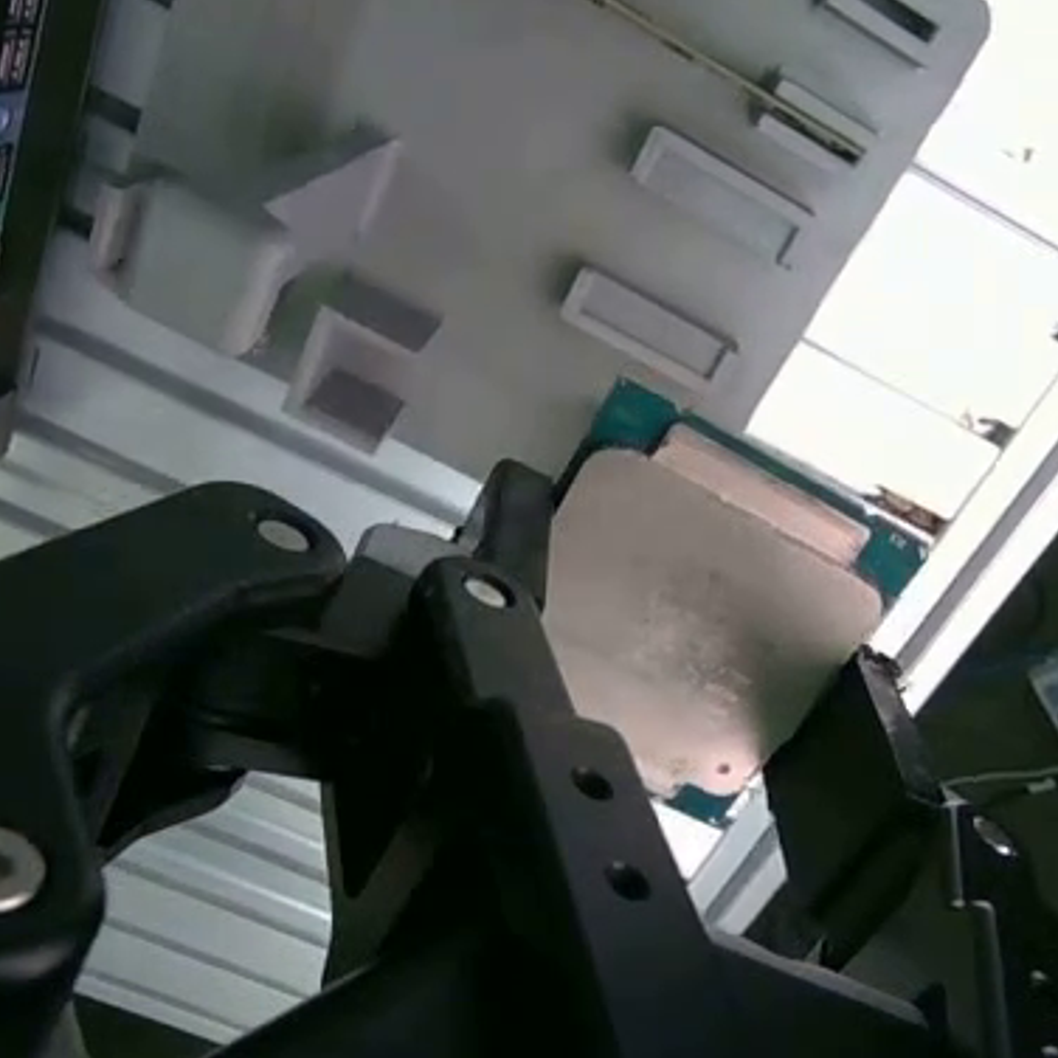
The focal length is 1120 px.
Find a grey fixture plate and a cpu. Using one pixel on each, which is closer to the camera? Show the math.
Grey fixture plate: at (558, 158), depth ~ 34.5 cm
Cpu: at (716, 626), depth ~ 14.3 cm
Comparison: 14.3 < 34.5
Closer: cpu
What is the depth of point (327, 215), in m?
0.30
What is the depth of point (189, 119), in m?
0.35
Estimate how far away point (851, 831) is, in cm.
13.2
